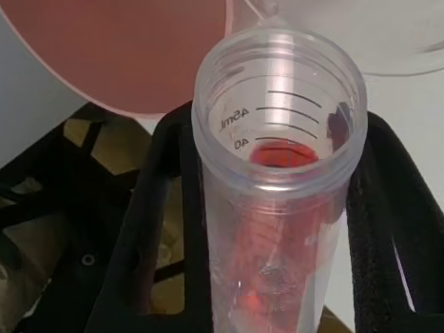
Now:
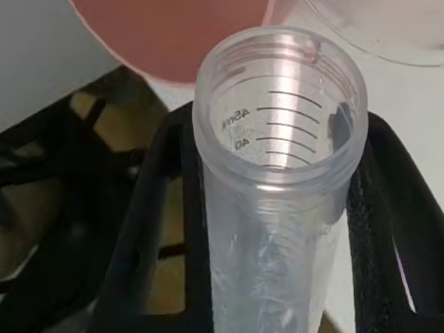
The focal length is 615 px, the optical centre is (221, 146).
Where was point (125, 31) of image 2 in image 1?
[85, 67]
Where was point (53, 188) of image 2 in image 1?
[57, 224]
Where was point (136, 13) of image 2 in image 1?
[95, 46]
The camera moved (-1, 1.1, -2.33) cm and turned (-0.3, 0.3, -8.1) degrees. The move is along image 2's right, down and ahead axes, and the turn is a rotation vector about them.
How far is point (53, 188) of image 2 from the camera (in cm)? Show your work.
In image 1: (57, 224)
Lens distortion: small
With the camera's turn undone = (57, 224) rotated by (0.3, -0.3, 8.1) degrees = (45, 197)
Shift in y = 197 − 188 = 9 px, too small to triangulate
Depth ≈ 116.5 cm
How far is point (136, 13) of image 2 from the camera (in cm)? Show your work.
In image 1: (95, 46)
Lens distortion: small
With the camera's turn undone = (95, 46) rotated by (0.3, -0.3, 8.1) degrees = (107, 26)
Shift in x = 107 − 136 = -29 px
Pixels from centre = 107 − 221 = -114 px
Depth = (focal length × move right − pixels from centre × move ahead) / shift = (615 × (-1) − (-114) × (-2.33)) / (-29) = (-615 − 265.62) / (-29) = -880.62 / (-29) = 30.4 cm
